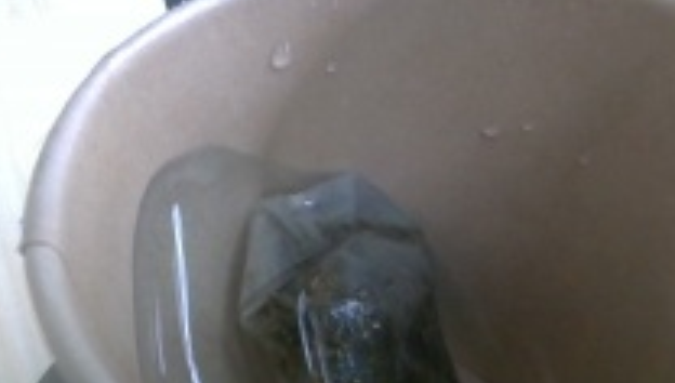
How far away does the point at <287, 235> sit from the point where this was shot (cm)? It's about 11.3 cm away.
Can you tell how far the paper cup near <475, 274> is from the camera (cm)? I'd say 13.7 cm.
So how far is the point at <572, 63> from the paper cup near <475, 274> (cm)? Just about 5.0 cm.
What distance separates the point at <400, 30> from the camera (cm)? That's 10.4 cm.
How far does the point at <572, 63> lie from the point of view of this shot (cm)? That's 10.0 cm.
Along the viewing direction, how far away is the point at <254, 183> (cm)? Depth: 10.8 cm.
